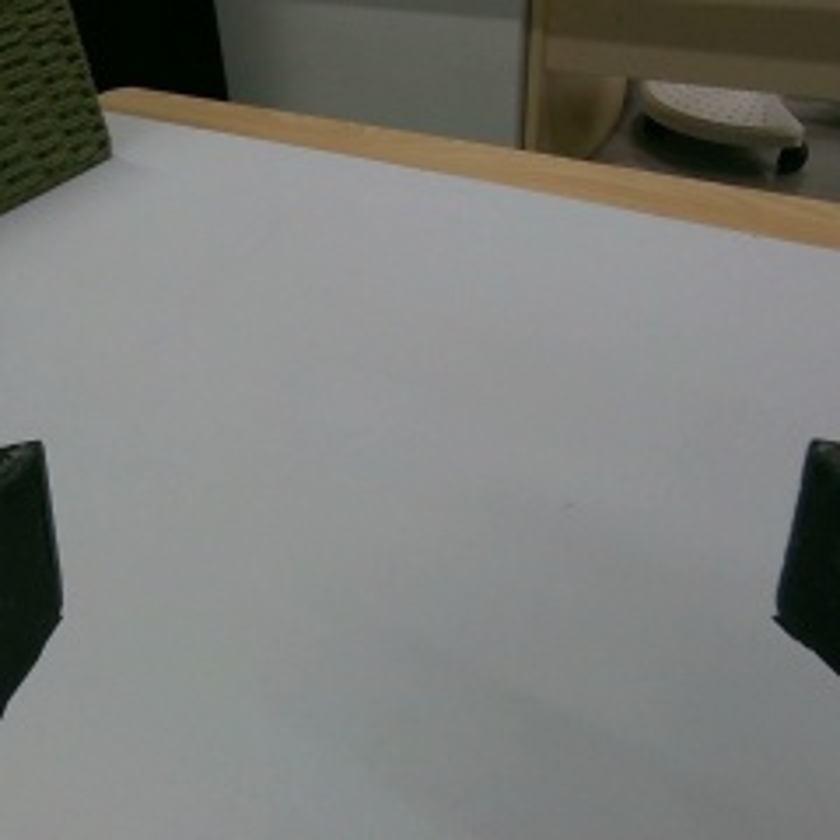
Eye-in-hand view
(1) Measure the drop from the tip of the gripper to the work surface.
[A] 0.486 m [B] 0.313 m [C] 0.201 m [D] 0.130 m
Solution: [D] 0.130 m
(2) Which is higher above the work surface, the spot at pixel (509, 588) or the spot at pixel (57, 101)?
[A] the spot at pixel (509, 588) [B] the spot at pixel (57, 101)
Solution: [B] the spot at pixel (57, 101)
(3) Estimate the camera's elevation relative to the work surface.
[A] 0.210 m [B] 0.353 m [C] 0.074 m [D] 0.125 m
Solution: [A] 0.210 m
